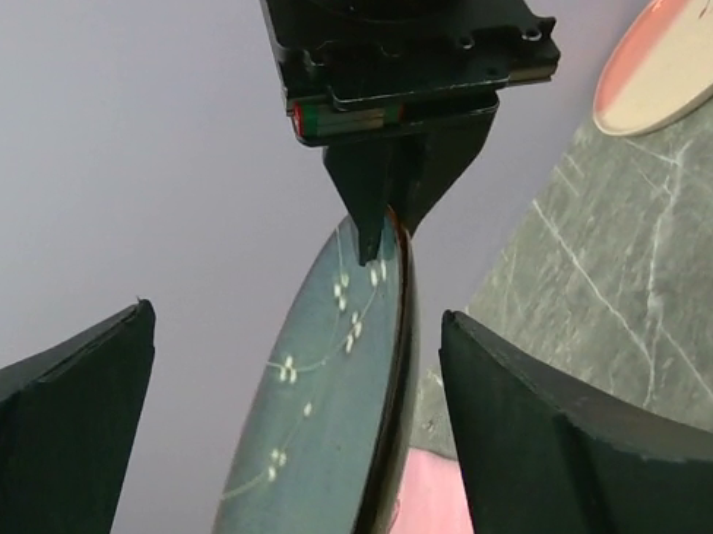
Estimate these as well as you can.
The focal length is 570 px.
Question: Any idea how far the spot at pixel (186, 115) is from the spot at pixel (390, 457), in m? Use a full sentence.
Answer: As the crow flies, the spot at pixel (186, 115) to the spot at pixel (390, 457) is 0.565 m.

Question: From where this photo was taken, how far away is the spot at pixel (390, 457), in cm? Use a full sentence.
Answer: From the viewpoint of this photo, the spot at pixel (390, 457) is 14.2 cm away.

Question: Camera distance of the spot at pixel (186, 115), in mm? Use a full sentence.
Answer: The range from the camera to the spot at pixel (186, 115) is 625 mm.

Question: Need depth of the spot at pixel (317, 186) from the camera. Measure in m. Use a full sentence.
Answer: The distance between the lens and the spot at pixel (317, 186) is 0.661 m.

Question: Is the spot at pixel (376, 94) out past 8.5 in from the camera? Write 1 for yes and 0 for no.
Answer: 0

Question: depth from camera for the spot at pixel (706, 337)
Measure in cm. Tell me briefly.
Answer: The depth of the spot at pixel (706, 337) is 38.0 cm.

